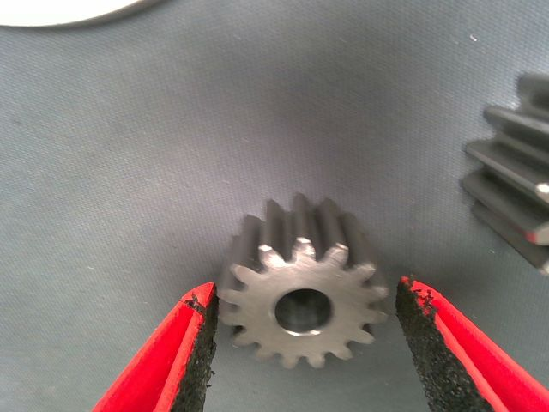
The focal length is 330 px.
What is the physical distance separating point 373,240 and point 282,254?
0.131 ft

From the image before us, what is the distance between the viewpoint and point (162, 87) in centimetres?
8.1

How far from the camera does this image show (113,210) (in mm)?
97

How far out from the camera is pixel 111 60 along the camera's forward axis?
0.256 feet

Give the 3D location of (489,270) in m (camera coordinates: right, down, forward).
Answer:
(0.069, 0.023, 0.107)

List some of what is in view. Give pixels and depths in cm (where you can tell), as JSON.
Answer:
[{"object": "smaller gear", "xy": [300, 294]}, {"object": "larger gear", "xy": [515, 176], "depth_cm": 7.1}]

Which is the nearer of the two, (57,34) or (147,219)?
(57,34)

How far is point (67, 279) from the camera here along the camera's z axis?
0.108 meters

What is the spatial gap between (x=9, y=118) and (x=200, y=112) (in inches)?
1.94

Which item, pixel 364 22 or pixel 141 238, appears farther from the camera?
pixel 141 238

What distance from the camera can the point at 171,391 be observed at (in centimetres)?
5.9

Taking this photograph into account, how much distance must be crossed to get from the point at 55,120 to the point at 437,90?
9.8 centimetres

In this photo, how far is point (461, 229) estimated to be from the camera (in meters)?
0.100

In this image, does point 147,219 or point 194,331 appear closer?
point 194,331

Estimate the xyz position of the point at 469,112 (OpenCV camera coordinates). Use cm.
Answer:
(4.9, -2.3, 8.3)

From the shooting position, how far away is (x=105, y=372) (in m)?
0.128

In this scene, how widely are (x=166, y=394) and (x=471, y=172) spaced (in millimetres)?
91

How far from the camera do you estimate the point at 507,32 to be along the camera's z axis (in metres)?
0.075
